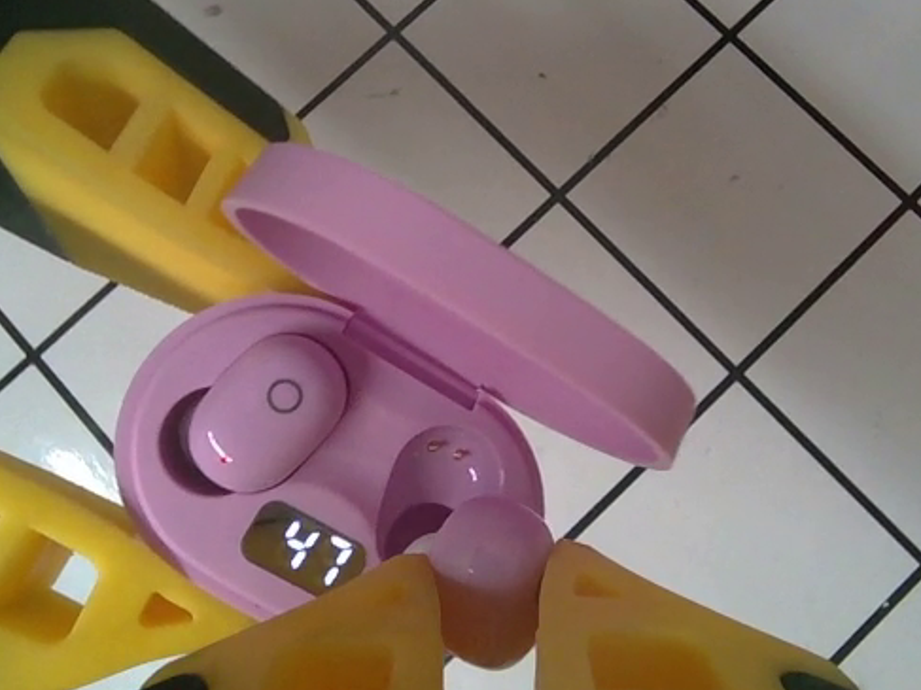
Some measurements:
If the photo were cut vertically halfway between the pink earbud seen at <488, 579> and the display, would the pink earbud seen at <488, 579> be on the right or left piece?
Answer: Right.
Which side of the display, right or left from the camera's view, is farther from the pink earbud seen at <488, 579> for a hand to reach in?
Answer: Left.
